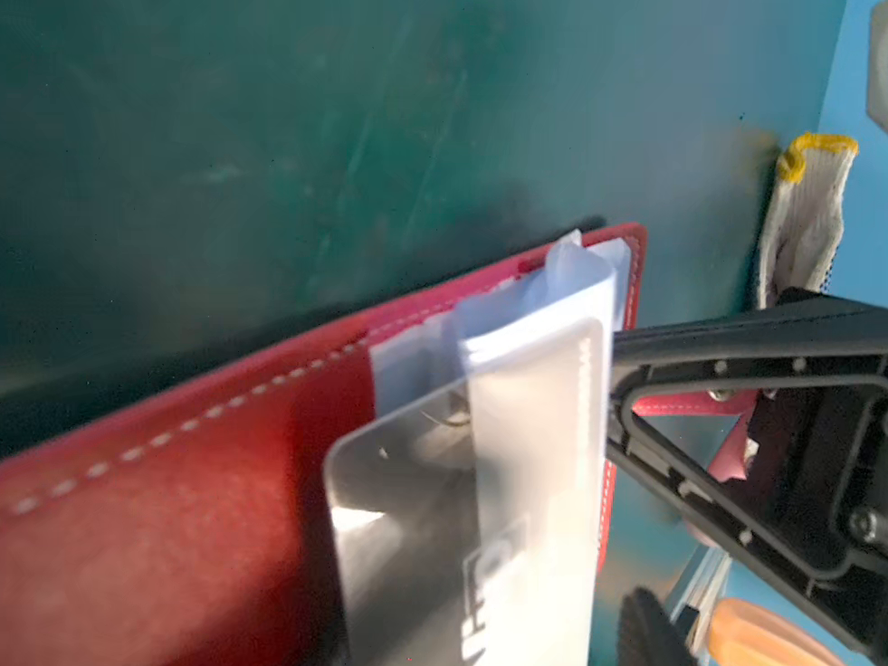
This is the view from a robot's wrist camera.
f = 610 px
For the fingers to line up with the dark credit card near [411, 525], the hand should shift 1 centimeter left.
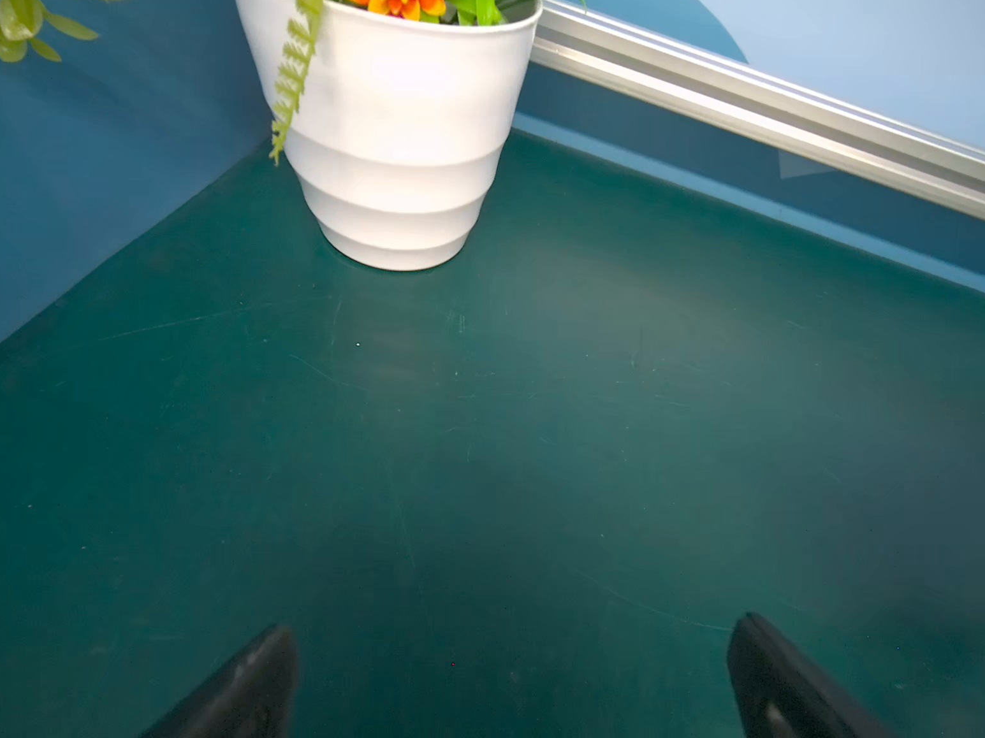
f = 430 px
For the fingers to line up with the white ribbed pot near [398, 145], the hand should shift 5 centimeters left.
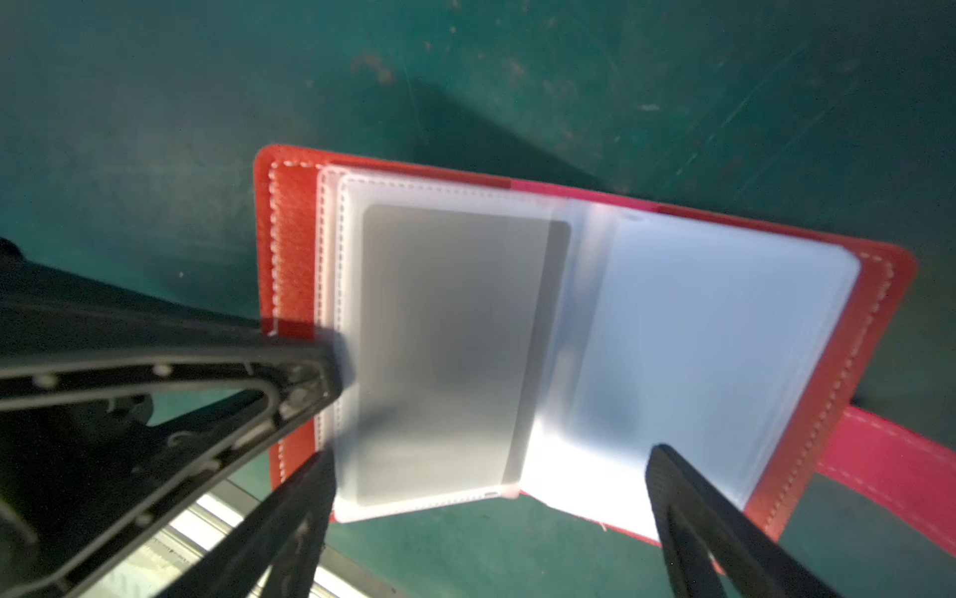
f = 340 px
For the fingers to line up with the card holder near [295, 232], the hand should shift 4 centimeters left.
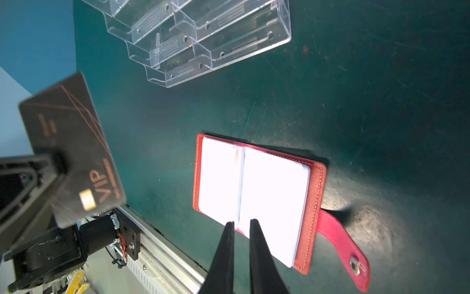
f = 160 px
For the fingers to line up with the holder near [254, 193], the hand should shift 2 centimeters right.
